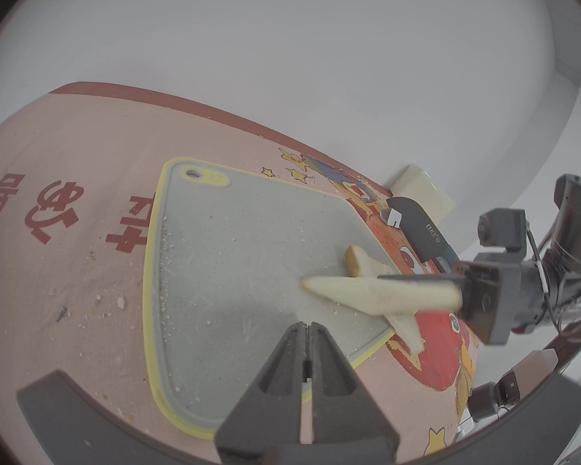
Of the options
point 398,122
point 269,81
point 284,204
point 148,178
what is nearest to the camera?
point 148,178

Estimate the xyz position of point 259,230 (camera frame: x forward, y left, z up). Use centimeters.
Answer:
(14.3, 2.5, 0.1)

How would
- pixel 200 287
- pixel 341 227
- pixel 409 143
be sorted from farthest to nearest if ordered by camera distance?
pixel 409 143, pixel 341 227, pixel 200 287

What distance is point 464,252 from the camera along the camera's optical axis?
3.097 ft

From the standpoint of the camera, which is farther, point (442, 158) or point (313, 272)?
point (442, 158)

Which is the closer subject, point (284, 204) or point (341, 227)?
point (284, 204)

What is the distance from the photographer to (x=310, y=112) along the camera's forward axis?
0.40 metres

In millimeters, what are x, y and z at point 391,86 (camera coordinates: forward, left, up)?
(377, -279, 419)

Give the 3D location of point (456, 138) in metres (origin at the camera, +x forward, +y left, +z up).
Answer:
(0.570, -0.752, 0.439)

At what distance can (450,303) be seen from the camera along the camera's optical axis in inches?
4.03

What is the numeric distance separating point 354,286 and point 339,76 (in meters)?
0.48

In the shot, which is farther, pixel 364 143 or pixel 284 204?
pixel 364 143

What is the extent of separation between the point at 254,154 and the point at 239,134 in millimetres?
71

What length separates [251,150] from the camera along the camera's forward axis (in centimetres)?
25.7

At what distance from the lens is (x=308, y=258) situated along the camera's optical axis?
149mm

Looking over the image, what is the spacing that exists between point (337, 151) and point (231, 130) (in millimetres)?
345

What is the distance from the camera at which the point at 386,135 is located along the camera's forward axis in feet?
1.65

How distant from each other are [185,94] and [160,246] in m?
0.39

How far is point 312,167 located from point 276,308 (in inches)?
12.04

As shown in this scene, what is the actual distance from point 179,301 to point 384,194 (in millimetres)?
659

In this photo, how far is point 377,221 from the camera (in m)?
0.32

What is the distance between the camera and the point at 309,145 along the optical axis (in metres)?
0.47

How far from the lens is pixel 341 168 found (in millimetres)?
493
